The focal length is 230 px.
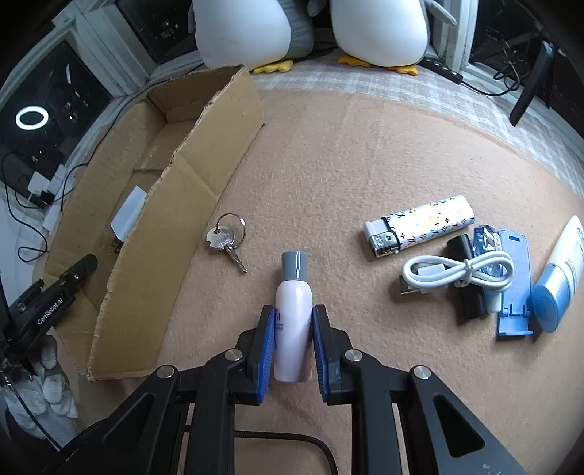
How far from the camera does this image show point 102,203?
18.4 centimetres

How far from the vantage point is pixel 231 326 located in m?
0.135

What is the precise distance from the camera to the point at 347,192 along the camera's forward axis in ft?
0.486

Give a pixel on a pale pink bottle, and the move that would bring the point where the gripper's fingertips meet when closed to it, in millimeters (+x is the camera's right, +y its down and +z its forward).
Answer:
(294,292), offset (-1, -17, -19)

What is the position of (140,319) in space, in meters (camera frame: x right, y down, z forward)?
(-0.096, 0.041, 0.113)

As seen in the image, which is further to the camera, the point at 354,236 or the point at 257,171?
the point at 257,171

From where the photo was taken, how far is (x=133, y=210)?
0.503 feet

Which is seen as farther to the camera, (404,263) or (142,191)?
(142,191)

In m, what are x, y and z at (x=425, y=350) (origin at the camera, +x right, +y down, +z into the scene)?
(0.078, 0.057, 0.107)

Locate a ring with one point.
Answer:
[222,239]

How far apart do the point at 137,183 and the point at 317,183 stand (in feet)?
0.655

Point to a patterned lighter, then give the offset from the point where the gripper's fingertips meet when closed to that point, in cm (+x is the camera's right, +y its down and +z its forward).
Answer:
[419,225], offset (7.5, -5.4, -0.9)

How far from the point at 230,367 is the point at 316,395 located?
0.235 feet

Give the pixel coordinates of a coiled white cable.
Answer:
[456,272]

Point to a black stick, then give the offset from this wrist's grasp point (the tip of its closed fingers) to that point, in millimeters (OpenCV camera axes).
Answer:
(471, 303), offset (103, -7, -30)

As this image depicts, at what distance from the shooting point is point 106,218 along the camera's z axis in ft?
0.637

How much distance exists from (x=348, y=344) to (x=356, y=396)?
2.7 centimetres

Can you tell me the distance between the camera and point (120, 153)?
187 mm

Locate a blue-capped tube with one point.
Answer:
(558, 285)

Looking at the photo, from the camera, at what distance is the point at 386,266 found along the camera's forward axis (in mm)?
128

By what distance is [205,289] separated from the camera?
147mm

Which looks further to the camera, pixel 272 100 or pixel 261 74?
pixel 261 74

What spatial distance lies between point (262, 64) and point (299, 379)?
344 millimetres
